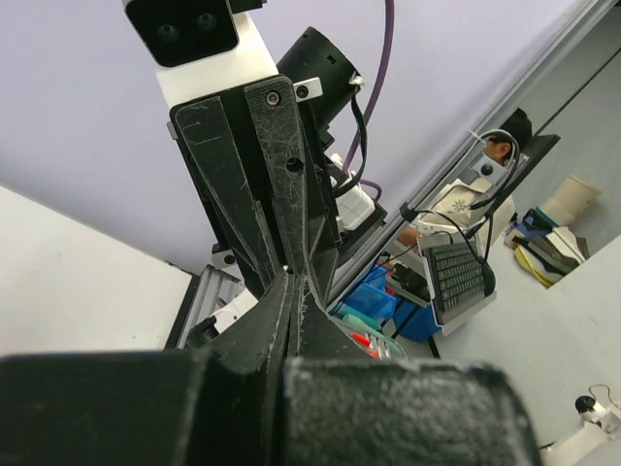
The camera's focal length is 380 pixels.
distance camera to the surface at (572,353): 207.5 cm
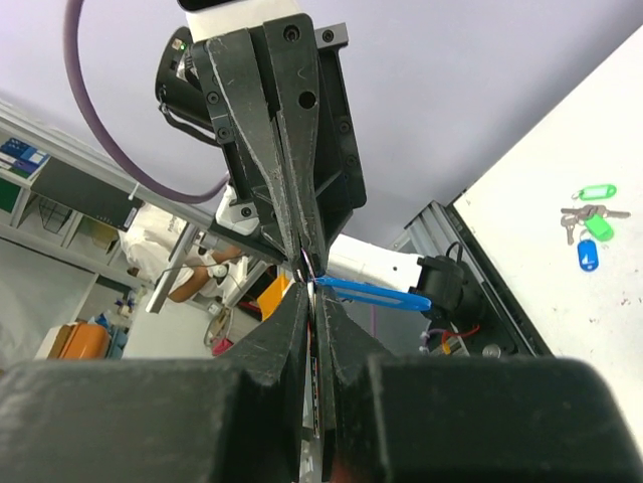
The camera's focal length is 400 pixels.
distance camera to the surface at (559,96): 74.1 cm
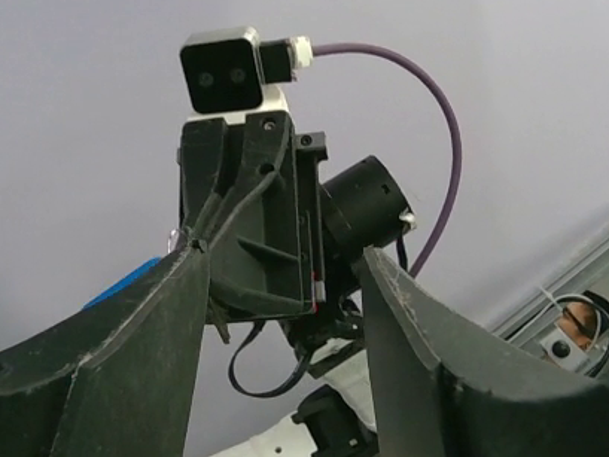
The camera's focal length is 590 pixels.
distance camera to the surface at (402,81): 75.3 cm
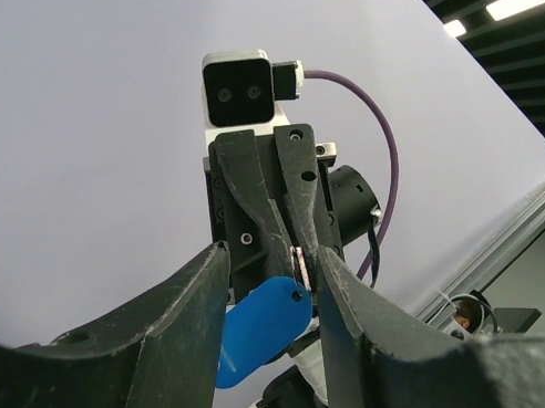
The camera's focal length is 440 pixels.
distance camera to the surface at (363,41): 72.0 cm
